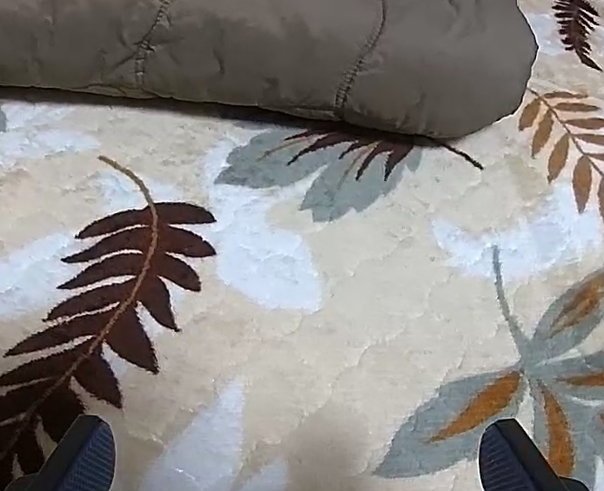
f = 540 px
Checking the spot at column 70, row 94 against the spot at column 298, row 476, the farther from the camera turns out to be the spot at column 70, row 94.
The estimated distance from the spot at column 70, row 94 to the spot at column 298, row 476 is 23 cm.
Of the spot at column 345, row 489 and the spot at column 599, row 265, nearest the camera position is the spot at column 345, row 489.
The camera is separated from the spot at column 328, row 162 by 28 cm.
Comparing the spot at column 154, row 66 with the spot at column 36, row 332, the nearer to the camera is the spot at column 36, row 332.
